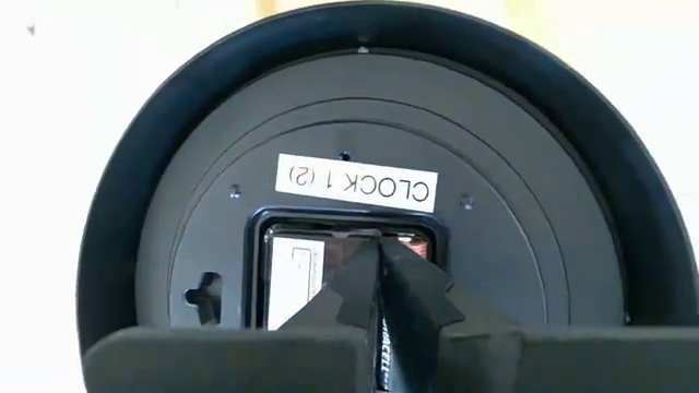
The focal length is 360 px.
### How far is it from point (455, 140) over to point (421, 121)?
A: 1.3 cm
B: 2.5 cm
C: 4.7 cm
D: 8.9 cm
A

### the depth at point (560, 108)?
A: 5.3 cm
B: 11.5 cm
B

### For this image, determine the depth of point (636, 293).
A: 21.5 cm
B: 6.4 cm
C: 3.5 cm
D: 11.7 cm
D

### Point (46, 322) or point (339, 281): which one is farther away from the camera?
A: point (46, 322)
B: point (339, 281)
A

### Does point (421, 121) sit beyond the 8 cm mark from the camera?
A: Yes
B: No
A

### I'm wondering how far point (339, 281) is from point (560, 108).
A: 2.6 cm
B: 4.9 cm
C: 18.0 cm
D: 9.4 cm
D

